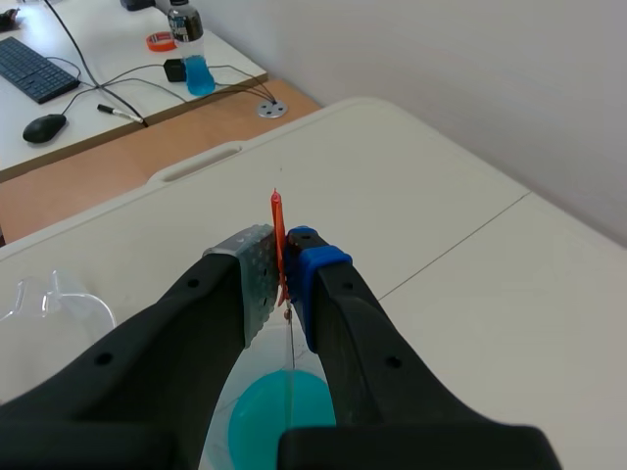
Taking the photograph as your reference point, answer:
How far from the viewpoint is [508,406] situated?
289mm

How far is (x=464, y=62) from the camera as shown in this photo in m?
0.576

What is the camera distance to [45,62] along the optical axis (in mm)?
1013

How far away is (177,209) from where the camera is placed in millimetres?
413

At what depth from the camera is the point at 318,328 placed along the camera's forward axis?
99 mm

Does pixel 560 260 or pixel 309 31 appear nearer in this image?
pixel 560 260

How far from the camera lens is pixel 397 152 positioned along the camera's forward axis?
47.2 cm

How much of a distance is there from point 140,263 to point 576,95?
547mm

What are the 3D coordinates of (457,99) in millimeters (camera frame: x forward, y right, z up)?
(619, 223, 216)

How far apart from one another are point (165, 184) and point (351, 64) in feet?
1.658

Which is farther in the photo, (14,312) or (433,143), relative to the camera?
(433,143)

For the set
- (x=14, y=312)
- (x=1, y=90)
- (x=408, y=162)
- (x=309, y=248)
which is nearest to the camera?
(x=309, y=248)

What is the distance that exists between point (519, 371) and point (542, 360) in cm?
2.3

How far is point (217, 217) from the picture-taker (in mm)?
406

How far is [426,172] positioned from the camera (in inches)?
17.65

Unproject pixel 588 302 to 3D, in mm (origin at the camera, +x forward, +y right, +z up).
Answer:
(341, 242, -63)

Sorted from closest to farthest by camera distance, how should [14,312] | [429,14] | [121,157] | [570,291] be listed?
[14,312] < [570,291] < [429,14] < [121,157]

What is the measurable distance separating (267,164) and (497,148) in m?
0.375

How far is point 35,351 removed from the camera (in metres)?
0.259

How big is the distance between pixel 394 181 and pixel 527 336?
20.9cm

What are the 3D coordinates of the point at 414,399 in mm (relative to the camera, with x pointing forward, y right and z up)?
(56, 14, -25)

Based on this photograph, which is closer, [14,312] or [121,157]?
[14,312]

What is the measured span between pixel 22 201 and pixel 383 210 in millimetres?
707
